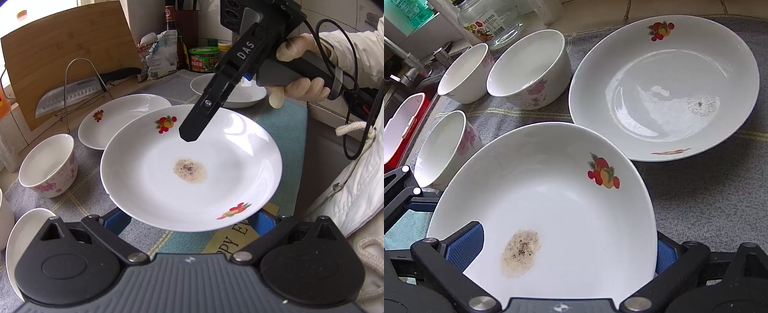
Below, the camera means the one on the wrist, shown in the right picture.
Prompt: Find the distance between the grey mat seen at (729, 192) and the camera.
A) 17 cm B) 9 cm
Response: A

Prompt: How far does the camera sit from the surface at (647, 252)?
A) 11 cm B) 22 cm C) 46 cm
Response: A

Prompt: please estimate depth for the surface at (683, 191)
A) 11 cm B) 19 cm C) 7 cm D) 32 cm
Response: B

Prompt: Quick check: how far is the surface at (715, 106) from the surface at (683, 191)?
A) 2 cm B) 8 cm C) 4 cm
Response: B

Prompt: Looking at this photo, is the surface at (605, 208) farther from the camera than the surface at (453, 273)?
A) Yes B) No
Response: A

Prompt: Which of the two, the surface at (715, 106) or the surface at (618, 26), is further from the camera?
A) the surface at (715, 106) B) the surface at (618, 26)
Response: B

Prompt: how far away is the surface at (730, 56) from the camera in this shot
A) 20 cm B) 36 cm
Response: A

